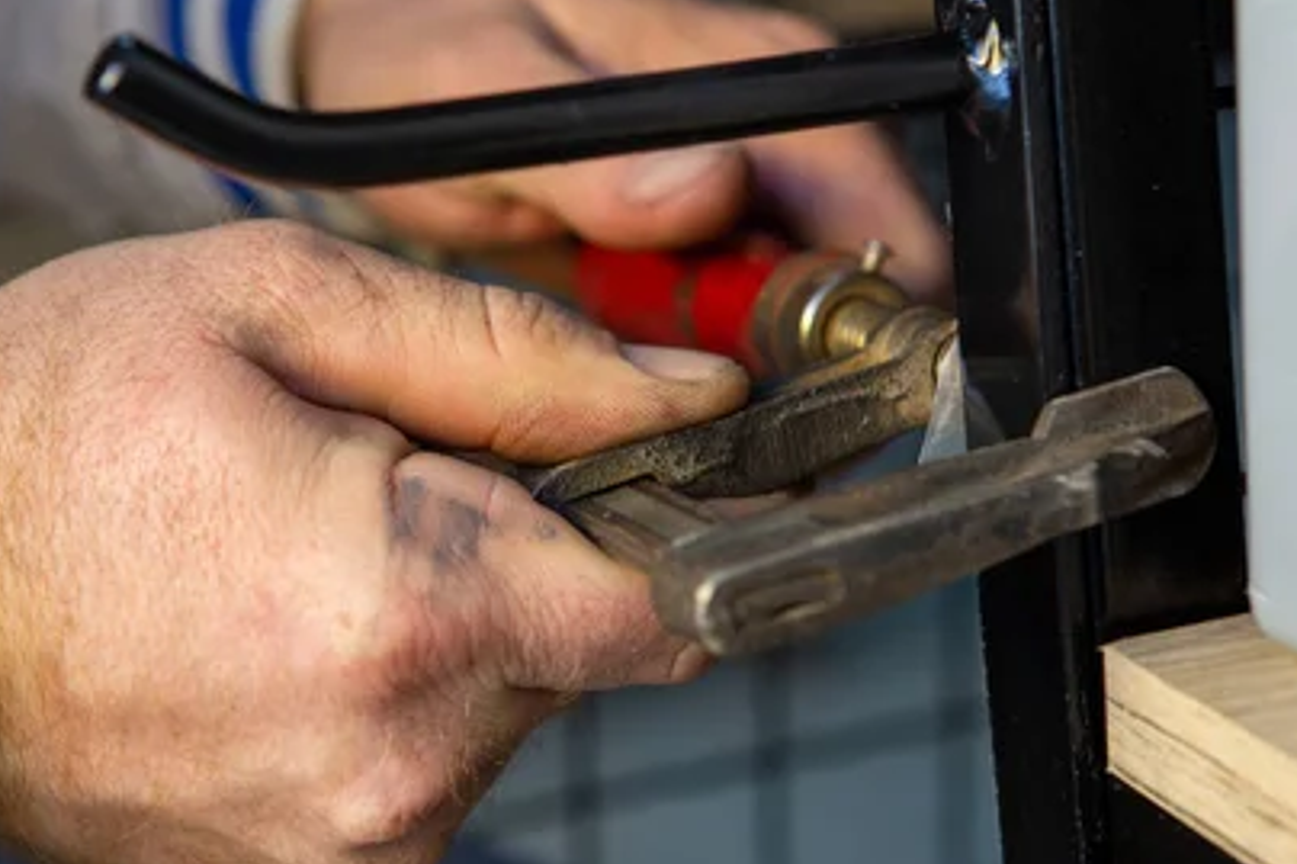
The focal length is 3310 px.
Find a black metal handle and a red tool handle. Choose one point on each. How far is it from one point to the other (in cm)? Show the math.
Black metal handle: pixel (518, 114), depth ≈ 47.1 cm
Red tool handle: pixel (682, 293), depth ≈ 60.3 cm
Difference across the image ≈ 3.3 cm
Depth difference = 60.3 - 47.1 = 13.2 cm
Straight-line distance = sqrt(difference across the image^2 + depth difference^2) = sqrt(3.3^2 + 13.2^2) = 13.6 cm
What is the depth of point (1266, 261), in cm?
46.5
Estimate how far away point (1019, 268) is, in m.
0.483
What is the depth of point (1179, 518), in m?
0.489
